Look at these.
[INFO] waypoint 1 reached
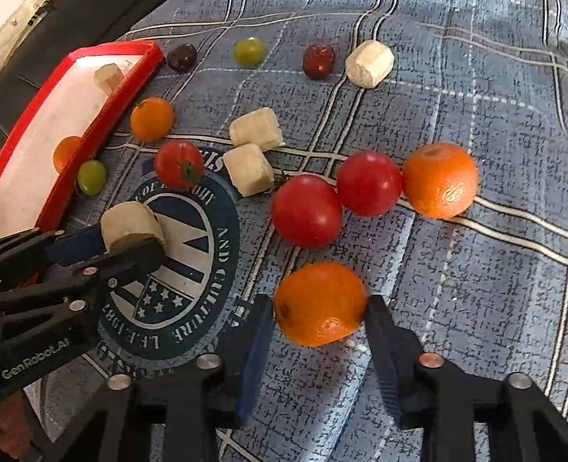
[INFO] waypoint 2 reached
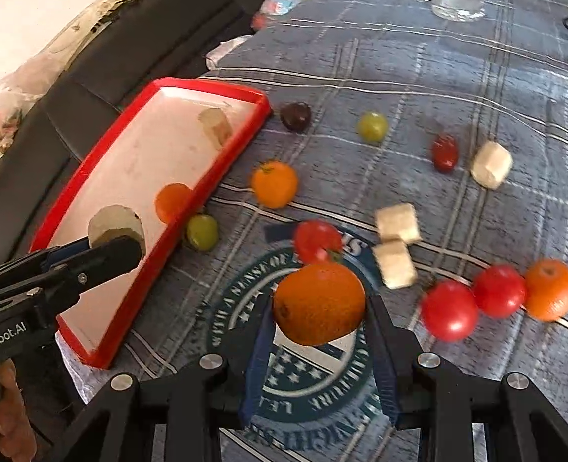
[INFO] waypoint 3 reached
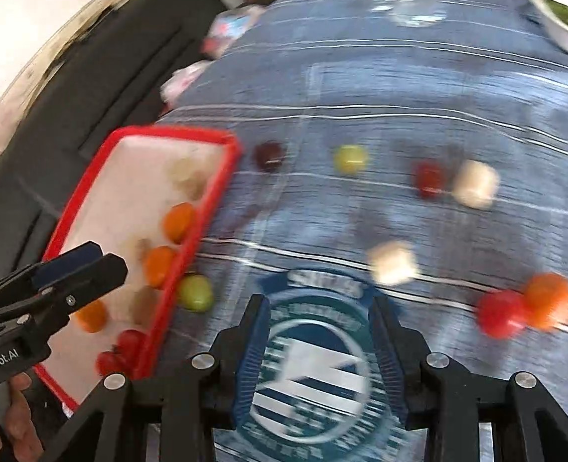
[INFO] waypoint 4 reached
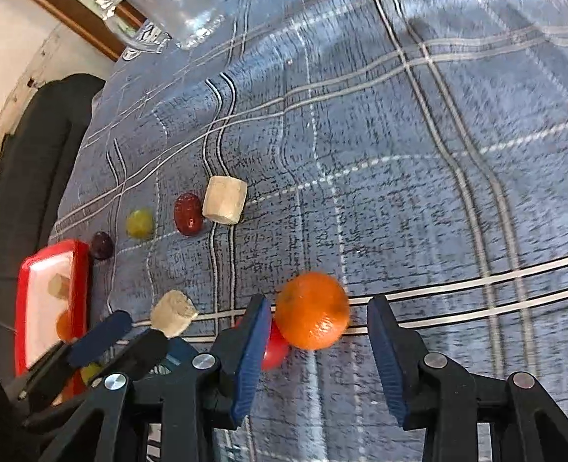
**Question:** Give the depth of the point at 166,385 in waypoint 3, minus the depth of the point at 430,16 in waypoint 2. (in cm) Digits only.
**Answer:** -23.0

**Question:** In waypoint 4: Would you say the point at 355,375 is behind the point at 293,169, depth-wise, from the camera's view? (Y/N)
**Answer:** N

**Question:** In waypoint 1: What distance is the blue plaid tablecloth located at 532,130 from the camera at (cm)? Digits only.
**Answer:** 12.8

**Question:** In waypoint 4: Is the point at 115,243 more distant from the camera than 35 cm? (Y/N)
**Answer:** N

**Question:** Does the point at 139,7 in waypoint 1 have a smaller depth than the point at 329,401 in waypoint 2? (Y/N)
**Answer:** N

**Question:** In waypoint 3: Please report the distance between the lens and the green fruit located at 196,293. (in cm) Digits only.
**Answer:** 22.3

